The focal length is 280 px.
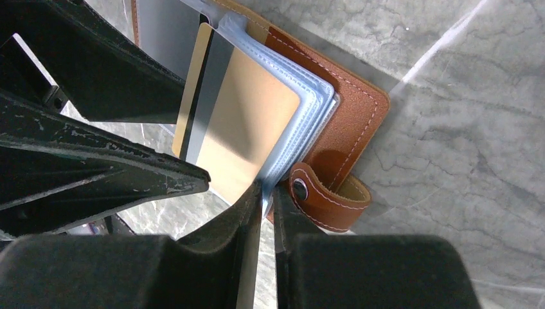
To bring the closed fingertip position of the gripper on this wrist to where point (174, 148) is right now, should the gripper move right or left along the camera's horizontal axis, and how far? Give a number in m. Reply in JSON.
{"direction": "left", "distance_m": 0.055}

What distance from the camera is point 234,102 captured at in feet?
0.412

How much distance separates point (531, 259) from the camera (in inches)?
3.63

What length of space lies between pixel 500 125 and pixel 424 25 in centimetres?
3.8

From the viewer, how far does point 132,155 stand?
4.13 inches

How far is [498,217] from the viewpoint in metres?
0.094

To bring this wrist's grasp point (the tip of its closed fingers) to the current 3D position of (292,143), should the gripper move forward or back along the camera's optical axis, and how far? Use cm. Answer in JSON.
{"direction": "back", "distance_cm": 3.1}

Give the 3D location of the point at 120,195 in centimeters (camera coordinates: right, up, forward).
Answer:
(-7.0, -1.9, 12.3)

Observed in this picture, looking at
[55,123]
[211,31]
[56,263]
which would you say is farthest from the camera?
[211,31]

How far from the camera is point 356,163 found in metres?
0.120

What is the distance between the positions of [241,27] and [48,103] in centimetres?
10.9

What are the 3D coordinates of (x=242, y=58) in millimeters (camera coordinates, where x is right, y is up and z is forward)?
(-14, 39, 113)

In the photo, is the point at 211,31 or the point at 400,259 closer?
the point at 400,259

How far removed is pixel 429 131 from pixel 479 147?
1.5 centimetres

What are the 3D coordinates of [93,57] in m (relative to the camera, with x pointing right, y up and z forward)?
(-0.083, 0.043, 0.125)

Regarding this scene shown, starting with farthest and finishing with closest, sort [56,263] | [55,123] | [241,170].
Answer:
1. [241,170]
2. [55,123]
3. [56,263]

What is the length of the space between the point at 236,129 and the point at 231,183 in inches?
1.32

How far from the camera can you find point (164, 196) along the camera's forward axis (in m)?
0.128

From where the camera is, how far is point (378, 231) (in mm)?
127

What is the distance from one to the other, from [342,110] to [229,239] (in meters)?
0.063

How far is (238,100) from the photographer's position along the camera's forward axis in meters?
0.124

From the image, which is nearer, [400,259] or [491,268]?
[400,259]

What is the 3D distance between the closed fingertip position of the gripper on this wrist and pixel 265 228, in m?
0.039

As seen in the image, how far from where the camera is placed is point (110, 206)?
4.84 inches

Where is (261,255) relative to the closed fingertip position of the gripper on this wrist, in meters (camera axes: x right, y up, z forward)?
(-0.005, -0.054, 0.048)

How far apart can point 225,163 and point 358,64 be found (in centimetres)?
8.1

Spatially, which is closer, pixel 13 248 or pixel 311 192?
pixel 13 248
